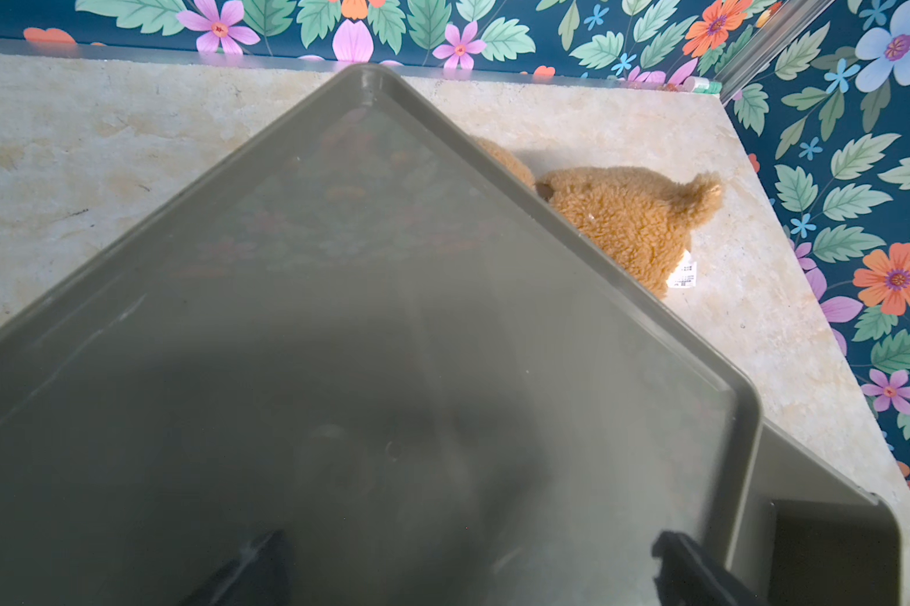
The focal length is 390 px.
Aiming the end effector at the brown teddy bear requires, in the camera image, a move up.
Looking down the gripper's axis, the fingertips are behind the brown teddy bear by twenty-three centimetres.
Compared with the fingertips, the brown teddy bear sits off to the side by eleven centimetres to the right.
